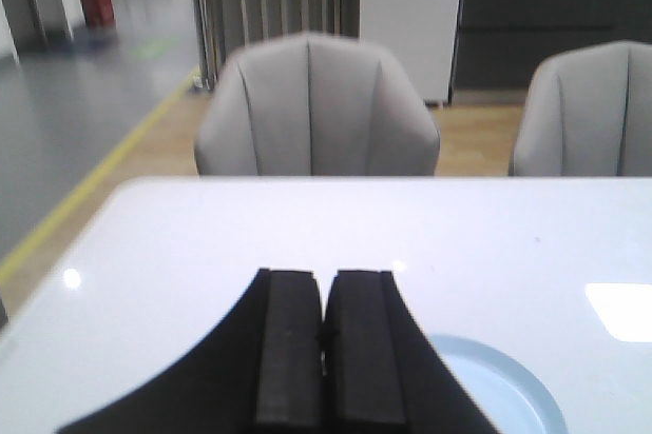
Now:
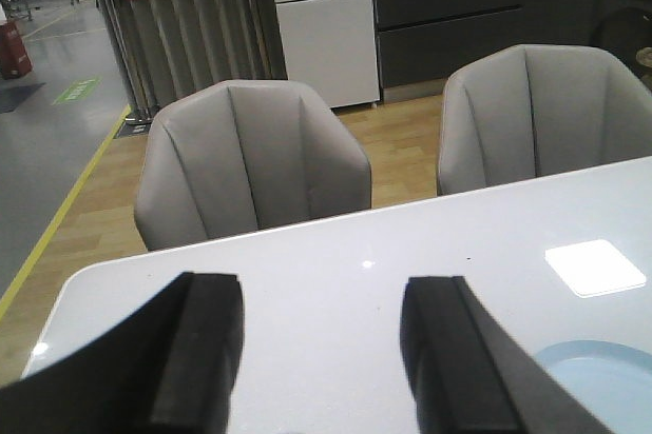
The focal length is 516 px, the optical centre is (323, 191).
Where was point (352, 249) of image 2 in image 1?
[412, 210]
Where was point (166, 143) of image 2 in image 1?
[237, 82]
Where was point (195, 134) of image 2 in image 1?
[267, 78]
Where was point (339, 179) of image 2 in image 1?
[404, 149]
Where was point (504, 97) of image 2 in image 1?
[598, 91]
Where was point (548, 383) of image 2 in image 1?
on the gripper
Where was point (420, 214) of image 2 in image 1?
[489, 190]
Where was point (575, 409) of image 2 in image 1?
on the gripper
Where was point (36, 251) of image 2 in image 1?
[89, 186]
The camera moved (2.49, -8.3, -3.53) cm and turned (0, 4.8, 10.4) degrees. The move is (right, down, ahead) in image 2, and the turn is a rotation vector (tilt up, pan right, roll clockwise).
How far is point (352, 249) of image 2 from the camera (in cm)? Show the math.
Same point in image 1: (412, 210)
Lens distortion: small
Corrected for the turn = (412, 210) rotated by (0, -4.8, -10.4) degrees = (370, 197)
Shift in y = 197 - 249 = -52 px
Pixels from centre = 197 - 191 = 6 px
Depth = (focal length * move down - pixels from centre * move ahead) / shift = (516 * (-8.3) - 6 * (-3.53)) / (-52) = (-4282.8 - (-21.18)) / (-52) = -4261.62 / (-52) = 82.0 cm
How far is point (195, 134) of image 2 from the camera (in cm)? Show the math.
Same point in image 1: (267, 78)
Lens distortion: small
Corrected for the turn = (267, 78) rotated by (0, -4.8, -10.4) degrees = (203, 92)
Shift in y = 92 - 134 = -42 px
Pixels from centre = 92 - 191 = -99 px
Depth = (focal length * move down - pixels from centre * move ahead) / shift = (516 * (-8.3) - (-99) * (-3.53)) / (-42) = (-4282.8 - 349.47) / (-42) = -4632.27 / (-42) = 110.3 cm
